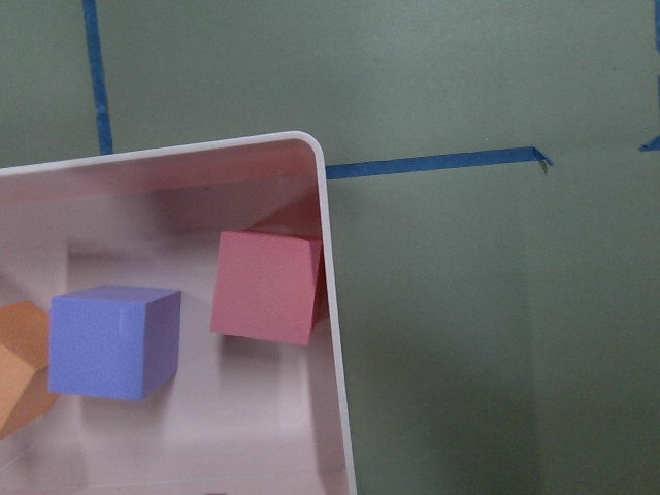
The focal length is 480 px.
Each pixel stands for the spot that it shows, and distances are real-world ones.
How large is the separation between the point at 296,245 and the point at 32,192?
18.2 cm

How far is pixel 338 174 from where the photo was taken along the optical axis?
1.123 feet

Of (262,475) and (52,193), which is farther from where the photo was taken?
(262,475)

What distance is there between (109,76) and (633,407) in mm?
448

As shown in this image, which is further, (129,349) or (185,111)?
(185,111)

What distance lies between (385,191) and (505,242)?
9.3 cm

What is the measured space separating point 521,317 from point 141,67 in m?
0.33

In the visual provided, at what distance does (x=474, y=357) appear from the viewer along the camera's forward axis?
1.127ft

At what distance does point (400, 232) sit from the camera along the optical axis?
342 mm

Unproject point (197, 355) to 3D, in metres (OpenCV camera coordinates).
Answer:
(-0.100, 0.082, 0.356)

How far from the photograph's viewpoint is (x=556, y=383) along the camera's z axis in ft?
1.12

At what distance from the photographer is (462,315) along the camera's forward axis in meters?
0.34

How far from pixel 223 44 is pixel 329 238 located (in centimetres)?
18.8

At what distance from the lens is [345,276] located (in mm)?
346

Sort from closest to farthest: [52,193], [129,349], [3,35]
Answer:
1. [129,349]
2. [52,193]
3. [3,35]

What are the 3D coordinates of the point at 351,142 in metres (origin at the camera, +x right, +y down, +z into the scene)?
(0.014, -0.074, 0.340)

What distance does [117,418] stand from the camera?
0.36 m

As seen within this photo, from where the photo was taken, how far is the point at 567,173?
0.33m

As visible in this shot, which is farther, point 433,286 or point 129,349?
point 433,286

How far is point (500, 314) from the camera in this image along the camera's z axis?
341mm

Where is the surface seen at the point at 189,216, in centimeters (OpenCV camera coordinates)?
(-10.4, -2.2, 35.0)

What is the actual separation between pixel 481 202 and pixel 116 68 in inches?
11.11

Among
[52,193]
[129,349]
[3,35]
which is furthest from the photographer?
[3,35]
